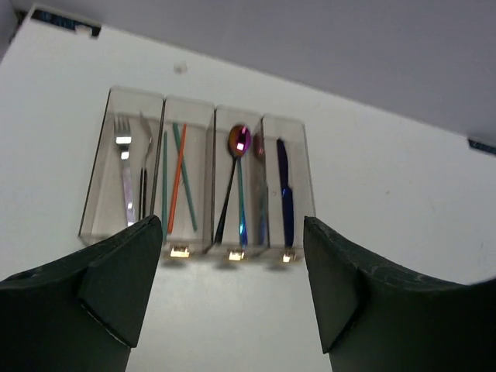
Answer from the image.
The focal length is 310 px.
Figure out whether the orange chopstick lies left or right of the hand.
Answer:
Left
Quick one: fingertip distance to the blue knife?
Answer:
38.6 cm
